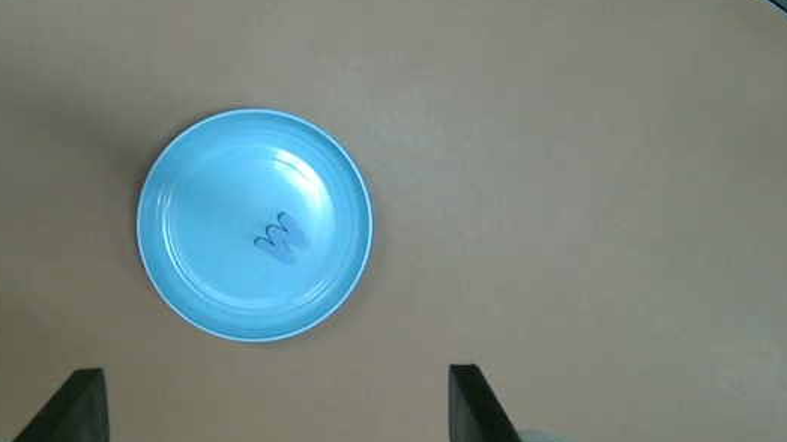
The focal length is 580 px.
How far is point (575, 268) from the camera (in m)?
0.53
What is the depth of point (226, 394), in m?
0.52
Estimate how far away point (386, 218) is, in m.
0.52
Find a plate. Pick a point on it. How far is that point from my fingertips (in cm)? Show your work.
Where the fingertips would meet: at (278, 373), depth: about 16.4 cm
Plate: at (174, 248), depth: about 50.2 cm
Forward = object depth - fingertip depth = 50.2 - 16.4 = 33.8 cm
Right of the fingertips: about -11.2 cm
Down from the fingertips: about 1.5 cm
Distance = sqrt(forward^2 + right^2 + down^2) = sqrt(33.8^2 + (-11.2)^2 + 1.5^2) = 35.6 cm
